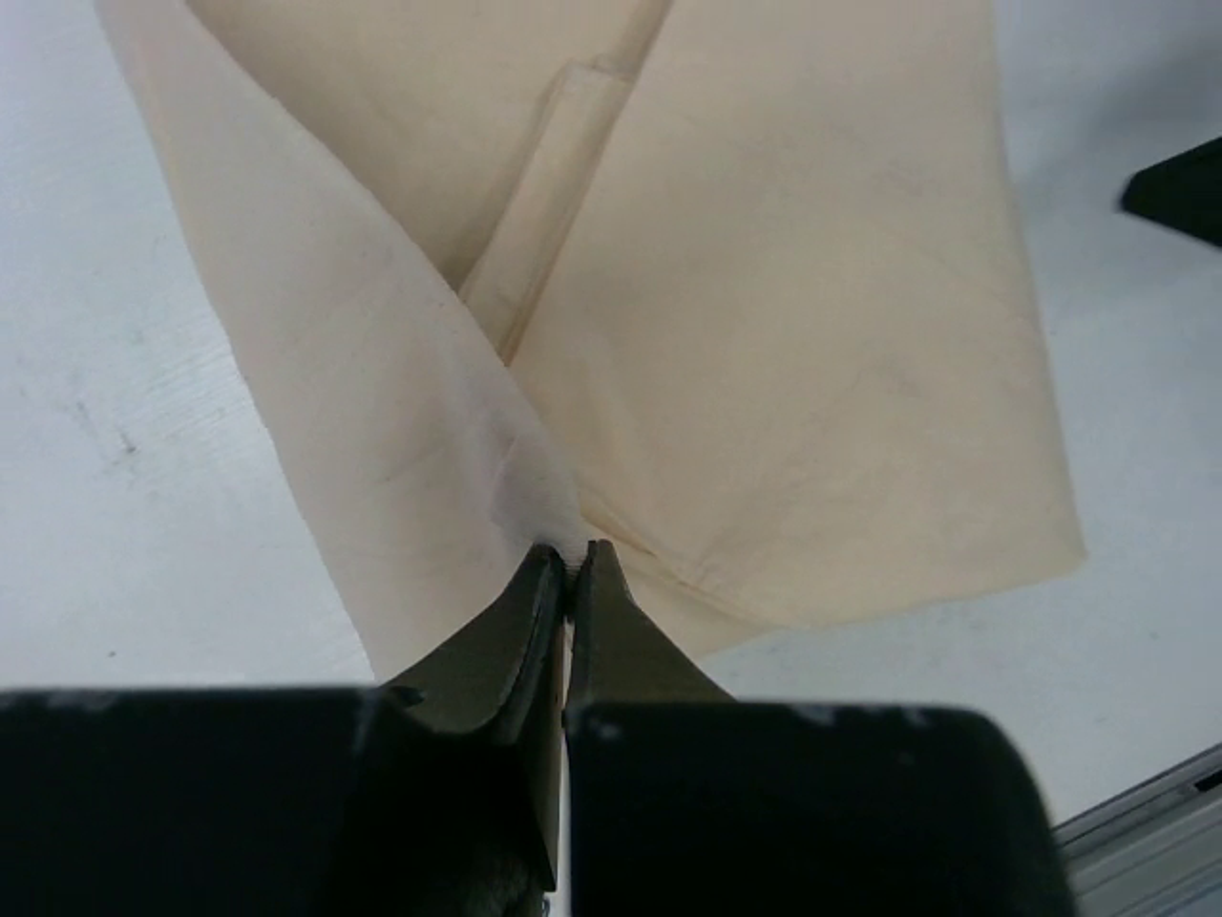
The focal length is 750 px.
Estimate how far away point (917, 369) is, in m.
0.334
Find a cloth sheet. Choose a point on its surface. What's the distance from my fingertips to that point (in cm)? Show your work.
Where the fingertips would meet: pixel (581, 553), depth ≈ 14.9 cm
Cloth sheet: pixel (722, 224), depth ≈ 32.6 cm
Ahead = object depth - fingertip depth = 32.6 - 14.9 = 17.7 cm
Right of the fingertips ≈ 5.5 cm
Down from the fingertips ≈ -12.2 cm
Total distance = √(ahead² + right² + down²) = √(17.7² + 5.5² + (-12.2)²) = 22.2 cm
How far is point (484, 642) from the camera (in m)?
0.091
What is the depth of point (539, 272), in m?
0.326
